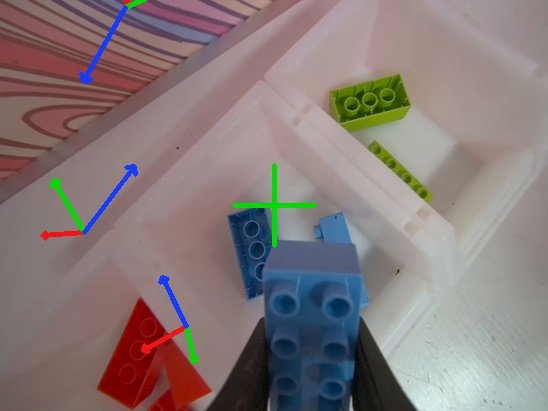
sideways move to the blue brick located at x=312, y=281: right 2 mm
